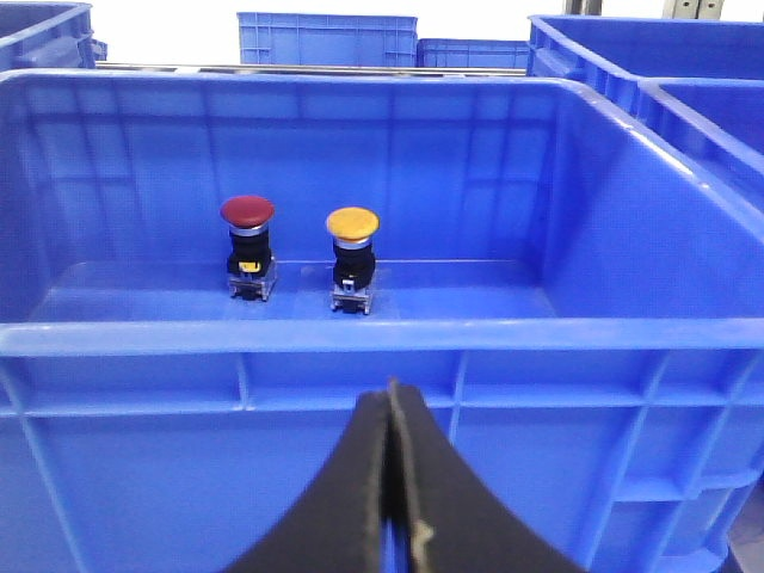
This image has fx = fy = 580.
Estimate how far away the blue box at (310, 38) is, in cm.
110.4
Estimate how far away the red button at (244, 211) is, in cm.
41.6
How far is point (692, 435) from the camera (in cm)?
20.5
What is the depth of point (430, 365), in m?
0.18
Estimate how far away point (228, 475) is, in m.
0.20
